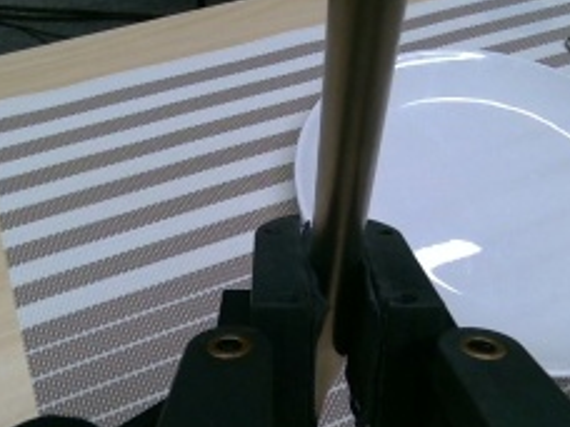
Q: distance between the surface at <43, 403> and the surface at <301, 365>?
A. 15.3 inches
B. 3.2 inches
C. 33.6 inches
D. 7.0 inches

D. 7.0 inches

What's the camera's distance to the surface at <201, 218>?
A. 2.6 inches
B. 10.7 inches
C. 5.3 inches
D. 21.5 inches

B. 10.7 inches

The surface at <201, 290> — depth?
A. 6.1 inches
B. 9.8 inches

B. 9.8 inches

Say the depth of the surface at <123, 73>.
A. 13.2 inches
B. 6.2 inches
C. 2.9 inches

A. 13.2 inches

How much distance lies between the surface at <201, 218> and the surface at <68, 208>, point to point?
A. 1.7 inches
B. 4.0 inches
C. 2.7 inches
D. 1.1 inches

C. 2.7 inches

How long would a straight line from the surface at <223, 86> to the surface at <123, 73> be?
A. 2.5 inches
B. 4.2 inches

A. 2.5 inches

